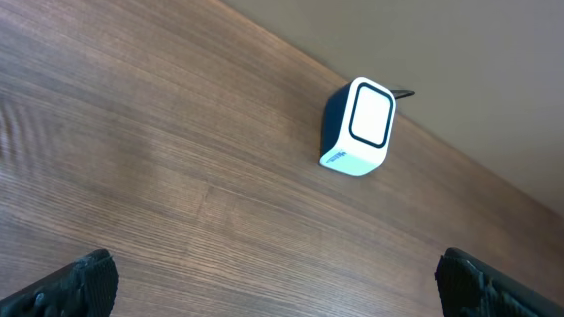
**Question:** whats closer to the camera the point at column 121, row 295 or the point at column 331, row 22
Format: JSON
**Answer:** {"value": "point at column 121, row 295"}

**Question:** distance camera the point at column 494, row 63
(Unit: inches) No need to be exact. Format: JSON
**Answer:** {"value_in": 20}

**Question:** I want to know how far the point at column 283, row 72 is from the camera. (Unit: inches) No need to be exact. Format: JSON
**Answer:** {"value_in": 20}

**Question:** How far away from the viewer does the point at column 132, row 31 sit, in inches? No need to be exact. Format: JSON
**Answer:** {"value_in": 16}

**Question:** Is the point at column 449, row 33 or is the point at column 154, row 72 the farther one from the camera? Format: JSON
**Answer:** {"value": "point at column 449, row 33"}

